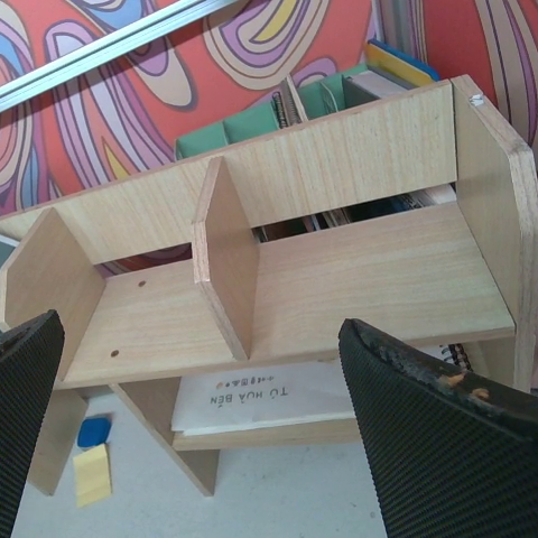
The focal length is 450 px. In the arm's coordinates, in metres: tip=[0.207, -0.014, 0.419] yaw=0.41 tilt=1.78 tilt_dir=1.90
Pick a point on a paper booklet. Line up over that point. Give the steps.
Paper booklet: at (269, 397)
Spot straight below the gripper: (321, 536)
Offset right in the picture ≈ -0.041 m
Offset up in the picture ≈ 0.172 m
Picture right, in the arm's axes = (cos(yaw), sin(yaw)) = (cos(0.41), sin(0.41)) = (0.917, 0.399)
Picture up, in the arm's axes = (-sin(yaw), cos(yaw)) = (-0.399, 0.917)
Move = offset right × picture right + offset up × picture up = -0.041 × (0.917, 0.399) + 0.172 × (-0.399, 0.917) = (-0.106, 0.141) m
Target = tip + move = (0.207, -0.014) + (-0.106, 0.141) = (0.101, 0.127) m
Length of the move = √((-0.106)² + 0.141²) = 0.176 m
Lined up already (within 0.02 m)? 0.176 ≥ 0.02, so no
